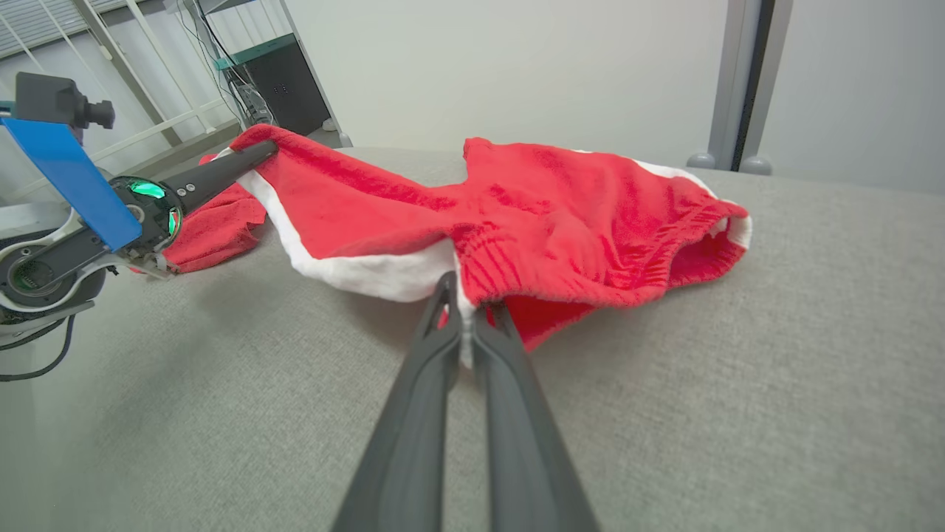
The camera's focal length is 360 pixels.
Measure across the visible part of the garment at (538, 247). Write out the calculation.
True size ≈ 28.0 cm
Edges: (271, 218), (729, 269)
Size in pixels = √((729 - 271)² + (269 - 218)²) = 461 px
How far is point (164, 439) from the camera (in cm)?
21.1
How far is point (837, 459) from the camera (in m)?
0.12
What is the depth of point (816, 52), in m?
0.39
